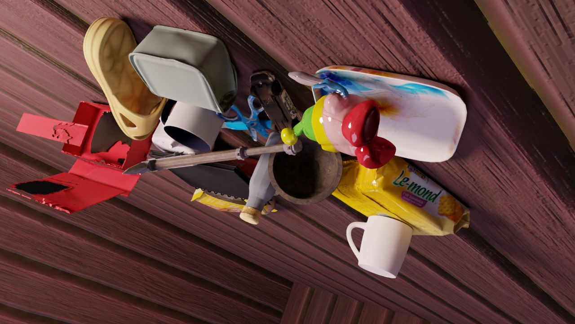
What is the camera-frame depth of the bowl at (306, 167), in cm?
68.5
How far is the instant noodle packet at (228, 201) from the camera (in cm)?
120.1
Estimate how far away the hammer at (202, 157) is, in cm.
68.2
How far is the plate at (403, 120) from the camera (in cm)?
53.3
